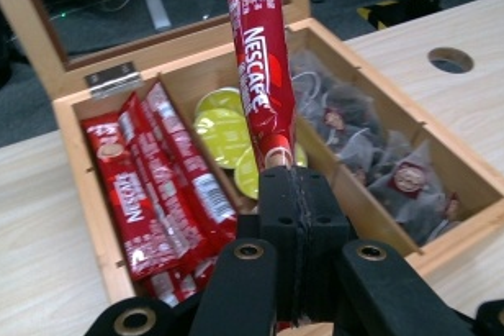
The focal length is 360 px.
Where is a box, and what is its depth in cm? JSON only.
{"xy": [485, 186], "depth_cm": 21.1}
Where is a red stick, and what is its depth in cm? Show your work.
Pixel: (262, 72)
Edges: (240, 76), (288, 70)
Size in the image = √((288 - 240)² + (76 - 70)²) = 48 px
Physical size ≈ 1.9 cm
Distance = focal length · physical size / size in the image = 360 · 1.9 / 48 = 14.2 cm
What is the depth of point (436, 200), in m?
0.214
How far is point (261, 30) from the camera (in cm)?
13.8
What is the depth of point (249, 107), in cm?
13.1
